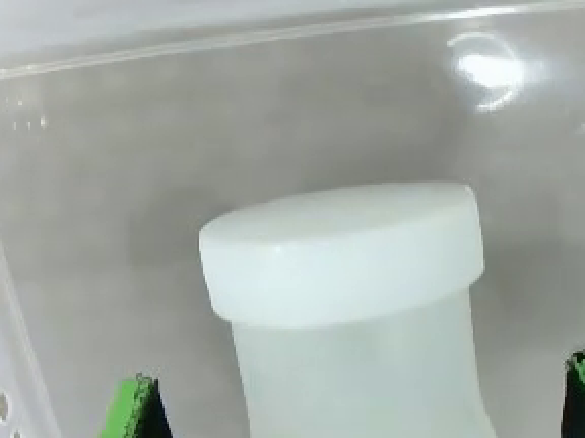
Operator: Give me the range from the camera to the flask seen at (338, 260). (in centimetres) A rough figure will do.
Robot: roughly 11 cm
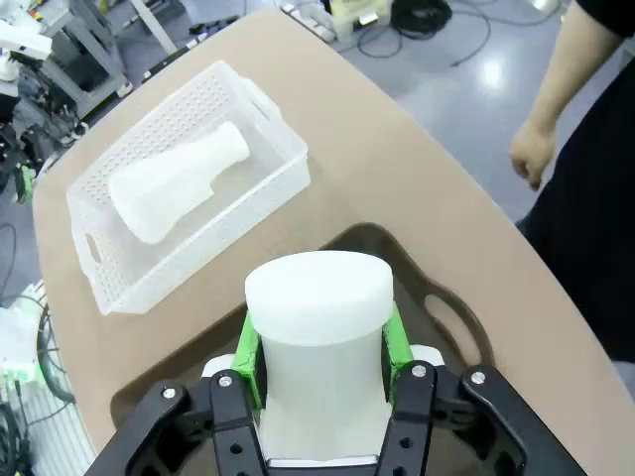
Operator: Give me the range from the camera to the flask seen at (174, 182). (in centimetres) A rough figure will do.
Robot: roughly 38 cm
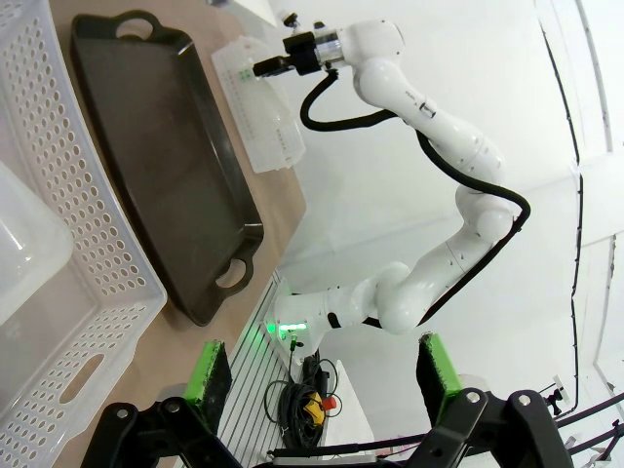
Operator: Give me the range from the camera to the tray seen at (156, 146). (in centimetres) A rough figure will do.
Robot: roughly 42 cm
